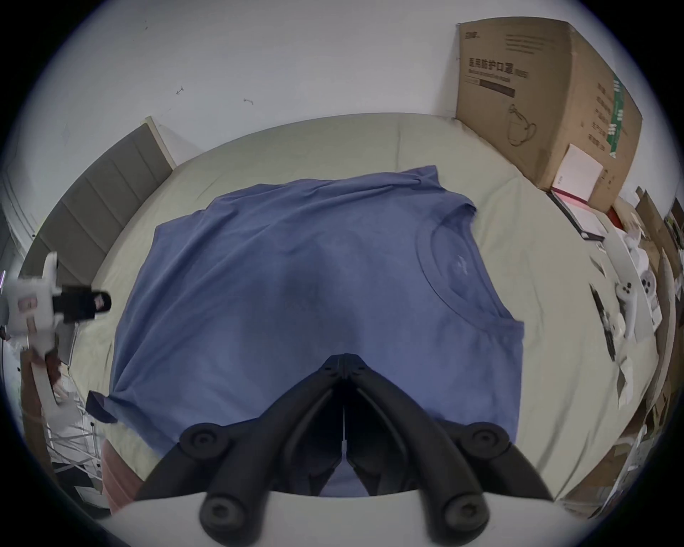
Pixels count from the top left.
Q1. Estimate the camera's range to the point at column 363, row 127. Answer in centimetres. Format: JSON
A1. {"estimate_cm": 54.4}

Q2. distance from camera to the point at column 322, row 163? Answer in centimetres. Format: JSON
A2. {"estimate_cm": 41.0}

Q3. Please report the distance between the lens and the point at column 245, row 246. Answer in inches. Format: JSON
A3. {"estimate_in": 11.3}

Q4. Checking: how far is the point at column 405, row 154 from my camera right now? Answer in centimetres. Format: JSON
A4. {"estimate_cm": 40.3}

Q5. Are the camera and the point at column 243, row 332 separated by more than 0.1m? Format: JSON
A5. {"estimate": true}

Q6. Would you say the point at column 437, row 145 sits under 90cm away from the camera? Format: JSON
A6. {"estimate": true}

